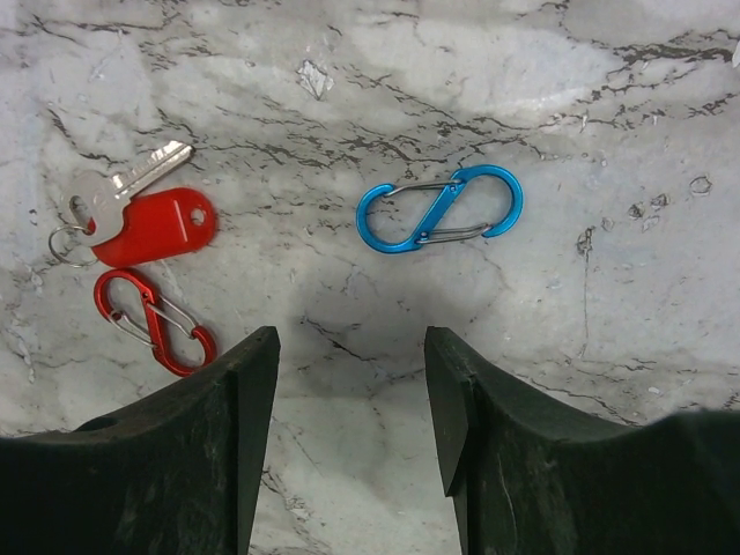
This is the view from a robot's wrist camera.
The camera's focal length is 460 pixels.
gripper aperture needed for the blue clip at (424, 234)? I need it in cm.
1.9 centimetres
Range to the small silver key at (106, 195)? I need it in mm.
155 millimetres
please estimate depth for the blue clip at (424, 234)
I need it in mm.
143 millimetres
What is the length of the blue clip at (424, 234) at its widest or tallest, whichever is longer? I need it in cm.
5.2 centimetres
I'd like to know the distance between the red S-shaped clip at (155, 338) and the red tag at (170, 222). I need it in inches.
1.7 inches
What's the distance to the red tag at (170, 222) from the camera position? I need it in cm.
15.5 centimetres
